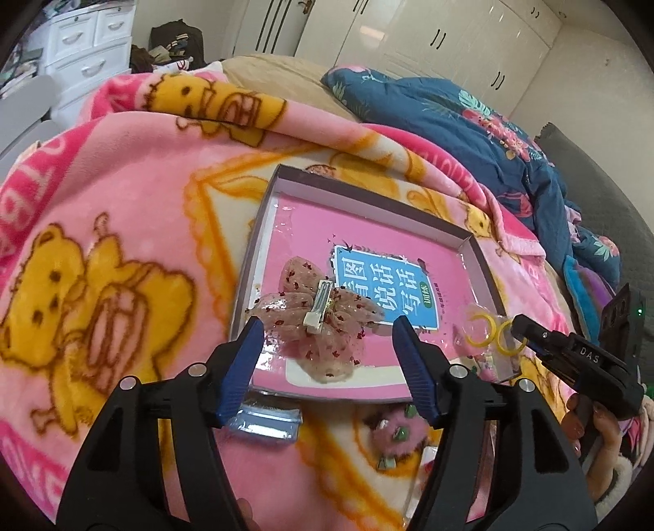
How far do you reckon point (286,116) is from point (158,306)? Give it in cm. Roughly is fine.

Just about 29 cm.

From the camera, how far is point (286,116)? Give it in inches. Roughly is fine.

Somewhere near 12 in.

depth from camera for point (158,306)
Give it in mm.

Depth: 162 mm.

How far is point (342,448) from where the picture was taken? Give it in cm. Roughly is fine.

Somewhere near 15 cm.

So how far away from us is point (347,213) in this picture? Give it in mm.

Roughly 311 mm.

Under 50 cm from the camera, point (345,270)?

yep

